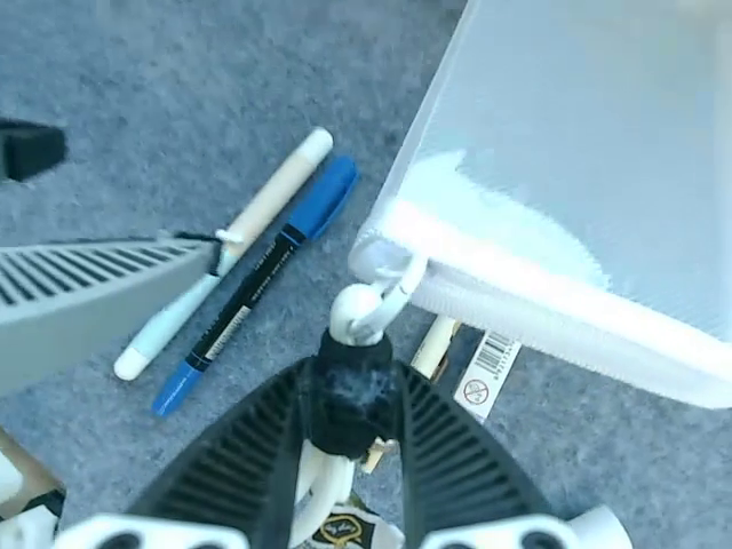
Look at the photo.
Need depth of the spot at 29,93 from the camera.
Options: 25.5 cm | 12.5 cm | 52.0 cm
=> 25.5 cm
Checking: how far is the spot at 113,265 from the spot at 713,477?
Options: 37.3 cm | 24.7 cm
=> 24.7 cm
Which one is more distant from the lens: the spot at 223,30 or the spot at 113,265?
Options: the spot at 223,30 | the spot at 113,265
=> the spot at 223,30
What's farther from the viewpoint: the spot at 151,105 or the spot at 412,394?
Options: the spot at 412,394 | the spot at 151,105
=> the spot at 151,105
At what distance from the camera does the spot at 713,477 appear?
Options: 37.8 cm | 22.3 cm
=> 22.3 cm
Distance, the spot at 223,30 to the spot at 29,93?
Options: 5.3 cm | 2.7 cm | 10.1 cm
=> 10.1 cm
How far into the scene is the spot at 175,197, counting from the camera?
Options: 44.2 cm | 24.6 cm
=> 24.6 cm
